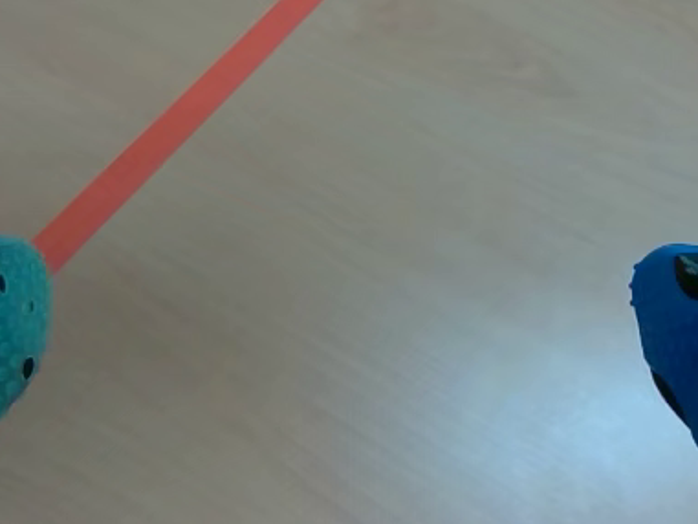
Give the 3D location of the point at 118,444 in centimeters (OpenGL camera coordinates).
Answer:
(-9.1, -7.3, -29.4)

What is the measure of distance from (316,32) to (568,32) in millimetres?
152

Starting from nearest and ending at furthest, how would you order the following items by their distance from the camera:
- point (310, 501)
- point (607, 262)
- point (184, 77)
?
point (310, 501)
point (607, 262)
point (184, 77)

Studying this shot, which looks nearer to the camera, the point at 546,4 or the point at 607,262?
the point at 607,262

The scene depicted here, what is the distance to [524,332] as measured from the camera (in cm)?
32.3

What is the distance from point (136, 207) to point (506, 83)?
21.0cm

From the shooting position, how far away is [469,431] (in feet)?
0.983

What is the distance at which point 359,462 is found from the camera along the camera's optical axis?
292 mm

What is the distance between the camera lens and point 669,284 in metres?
0.097

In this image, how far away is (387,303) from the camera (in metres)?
0.328

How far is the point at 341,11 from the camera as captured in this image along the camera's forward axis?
420 mm

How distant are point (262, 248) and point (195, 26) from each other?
0.497 feet

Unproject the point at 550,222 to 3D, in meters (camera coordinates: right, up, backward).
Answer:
(0.101, 0.020, -0.353)

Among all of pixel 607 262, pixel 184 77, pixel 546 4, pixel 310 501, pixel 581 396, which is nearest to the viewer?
pixel 310 501

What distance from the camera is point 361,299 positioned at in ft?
1.078

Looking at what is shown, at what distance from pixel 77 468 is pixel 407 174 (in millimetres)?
199

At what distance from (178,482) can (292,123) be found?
0.186 m

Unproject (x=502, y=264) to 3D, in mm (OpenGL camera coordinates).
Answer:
(74, -1, -340)

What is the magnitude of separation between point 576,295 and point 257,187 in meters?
0.163

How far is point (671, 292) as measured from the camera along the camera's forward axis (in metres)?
0.096

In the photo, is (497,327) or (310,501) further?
(497,327)

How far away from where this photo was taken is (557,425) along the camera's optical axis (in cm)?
30.2

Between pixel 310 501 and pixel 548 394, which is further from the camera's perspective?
pixel 548 394
